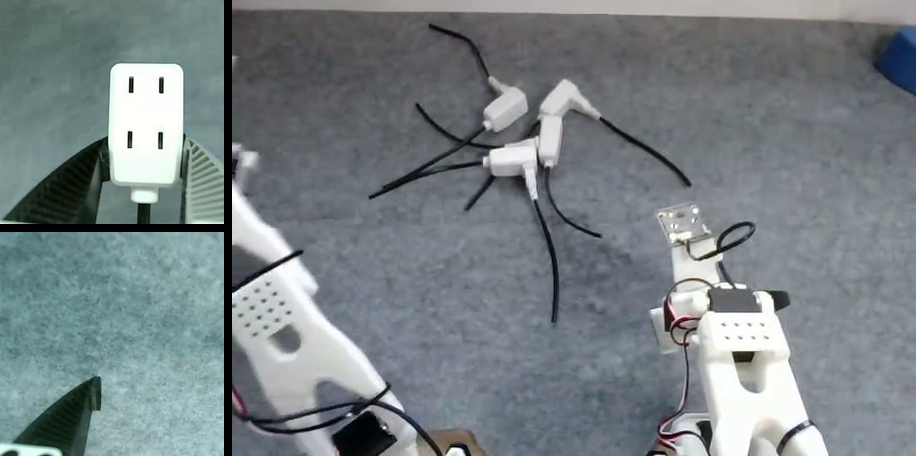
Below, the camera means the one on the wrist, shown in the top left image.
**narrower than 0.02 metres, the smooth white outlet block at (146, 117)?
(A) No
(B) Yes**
(A)

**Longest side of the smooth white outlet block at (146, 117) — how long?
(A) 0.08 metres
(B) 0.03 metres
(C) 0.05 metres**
(C)

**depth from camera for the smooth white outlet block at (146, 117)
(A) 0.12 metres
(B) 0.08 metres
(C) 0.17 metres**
(A)

